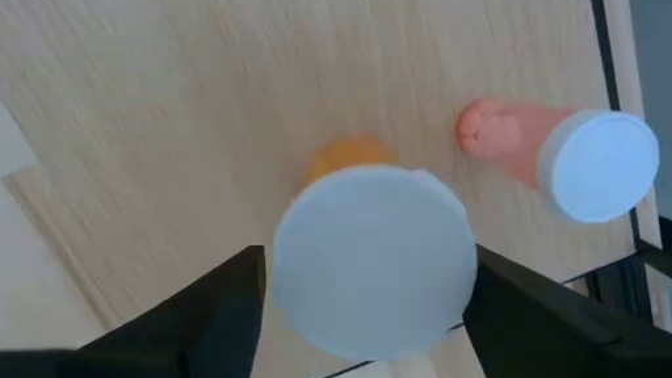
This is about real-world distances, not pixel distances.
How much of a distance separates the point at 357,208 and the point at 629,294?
0.21m

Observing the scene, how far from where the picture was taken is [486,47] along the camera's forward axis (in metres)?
0.16

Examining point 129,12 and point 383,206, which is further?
point 129,12

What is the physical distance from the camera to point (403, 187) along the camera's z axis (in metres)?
0.08

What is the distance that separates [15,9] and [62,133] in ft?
0.14

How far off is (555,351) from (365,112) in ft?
0.36

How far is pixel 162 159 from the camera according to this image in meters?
0.15

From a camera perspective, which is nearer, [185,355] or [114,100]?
[185,355]

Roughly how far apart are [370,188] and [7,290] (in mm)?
211

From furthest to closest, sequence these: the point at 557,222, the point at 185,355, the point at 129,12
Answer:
the point at 557,222
the point at 129,12
the point at 185,355

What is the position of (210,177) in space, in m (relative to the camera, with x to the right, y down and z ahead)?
(-0.047, -0.004, 0.158)

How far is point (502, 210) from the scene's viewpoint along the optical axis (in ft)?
0.59

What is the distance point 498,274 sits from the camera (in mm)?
85

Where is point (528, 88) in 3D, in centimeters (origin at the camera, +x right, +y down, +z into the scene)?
(7.4, -3.9, 16.9)

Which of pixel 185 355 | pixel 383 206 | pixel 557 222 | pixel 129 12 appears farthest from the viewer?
pixel 557 222

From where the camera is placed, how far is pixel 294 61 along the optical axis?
152 millimetres

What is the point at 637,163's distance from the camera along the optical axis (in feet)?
0.34

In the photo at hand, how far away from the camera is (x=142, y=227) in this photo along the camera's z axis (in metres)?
0.16

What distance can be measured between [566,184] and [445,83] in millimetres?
73

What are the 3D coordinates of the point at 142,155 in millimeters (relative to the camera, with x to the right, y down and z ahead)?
(-71, -12, 152)

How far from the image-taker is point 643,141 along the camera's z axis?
101 mm

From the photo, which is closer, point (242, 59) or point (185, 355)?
point (185, 355)
